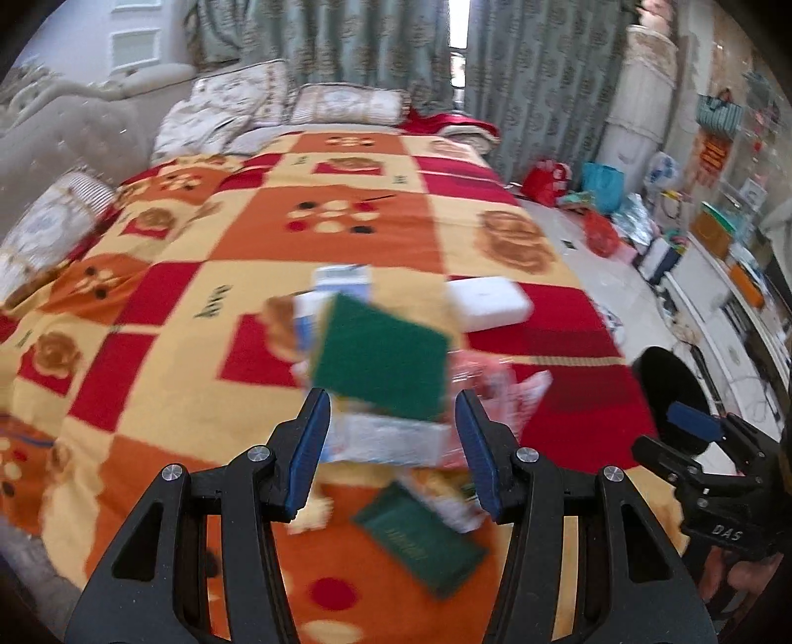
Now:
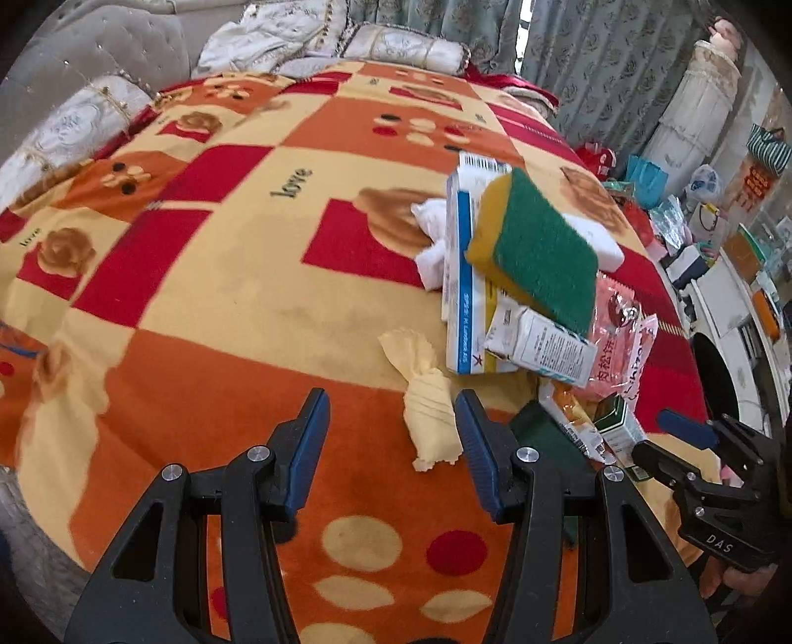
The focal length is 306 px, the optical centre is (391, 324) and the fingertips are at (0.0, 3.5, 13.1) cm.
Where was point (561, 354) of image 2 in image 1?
[400, 443]
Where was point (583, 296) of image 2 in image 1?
[422, 389]
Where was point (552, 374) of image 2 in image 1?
[392, 461]
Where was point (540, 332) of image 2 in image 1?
[376, 430]
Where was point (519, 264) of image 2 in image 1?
[342, 378]
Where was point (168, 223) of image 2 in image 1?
[126, 346]
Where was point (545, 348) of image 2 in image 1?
[382, 442]
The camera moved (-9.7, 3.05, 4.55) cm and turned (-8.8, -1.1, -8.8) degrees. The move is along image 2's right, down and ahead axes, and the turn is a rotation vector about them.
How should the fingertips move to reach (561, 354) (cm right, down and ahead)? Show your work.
Same point in image 1: (400, 443)
Lens distortion: too large to triangulate
Estimated depth ≈ 14.9 cm
Right of the camera ≈ 9.3 cm
Down from the camera ≈ 1.7 cm
Offset = (right, down, depth) - fingertips = (9.3, 1.7, 14.9) - (0.0, 3.5, 13.1) = (9.3, -1.8, 1.8) cm
Between the fingers? no
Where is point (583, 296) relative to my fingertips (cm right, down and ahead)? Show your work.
Same point in image 1: (422, 389)
Lens distortion: too large to triangulate
Estimated depth ≈ 16.6 cm
Right of the camera ≈ 12.1 cm
Down from the camera ≈ -1.7 cm
Offset = (right, down, depth) - fingertips = (12.1, -1.7, 16.6) - (0.0, 3.5, 13.1) = (12.1, -5.2, 3.5) cm
Between the fingers? no
